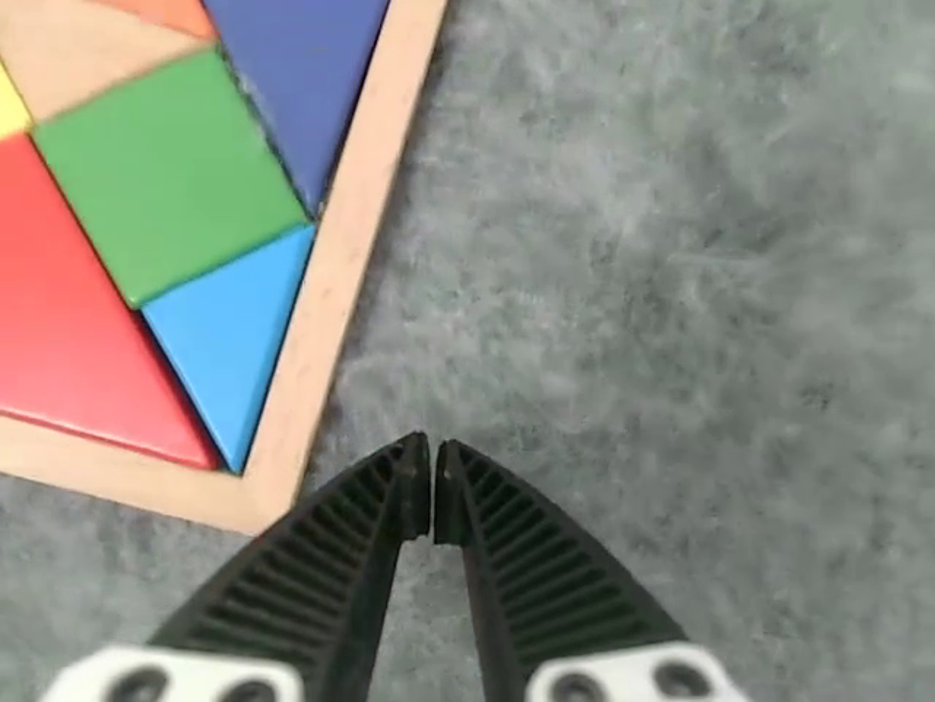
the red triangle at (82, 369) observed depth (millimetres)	121
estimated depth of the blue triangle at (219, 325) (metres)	0.13
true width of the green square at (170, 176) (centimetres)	4
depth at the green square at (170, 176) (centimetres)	12
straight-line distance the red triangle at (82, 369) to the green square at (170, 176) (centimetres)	4
